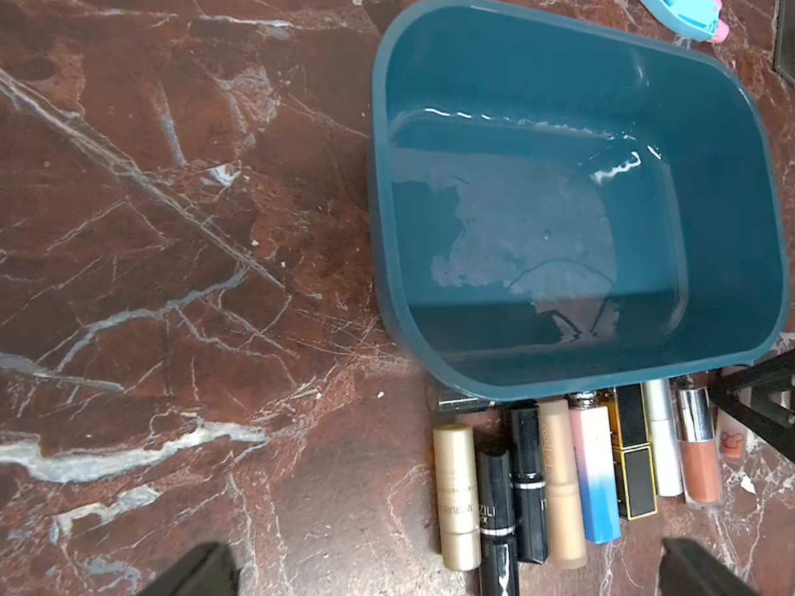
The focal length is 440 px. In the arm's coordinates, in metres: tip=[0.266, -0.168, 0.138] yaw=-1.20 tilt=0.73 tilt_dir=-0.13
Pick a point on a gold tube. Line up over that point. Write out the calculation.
Gold tube: pixel (453, 438)
Spot straight below the gripper: (337, 467)
Gap right in the picture ≈ 0.054 m
Gap up in the picture ≈ 0.011 m
Picture right, in the arm's axes = (cos(yaw), sin(yaw)) = (cos(-1.20), sin(-1.20)) = (0.362, -0.932)
Picture up, in the arm's axes = (-sin(yaw), cos(yaw)) = (0.932, 0.362)
Move = gap right × picture right + gap up × picture up = 0.054 × (0.362, -0.932) + 0.011 × (0.932, 0.362) = (0.030, -0.046) m
New position = tip + move = (0.266, -0.168) + (0.030, -0.046) = (0.296, -0.214) m
Length of the move = √(0.030² + (-0.046)²) = 0.055 m
Lined up already (within 0.02 m)? 0.055 ≥ 0.02, so no
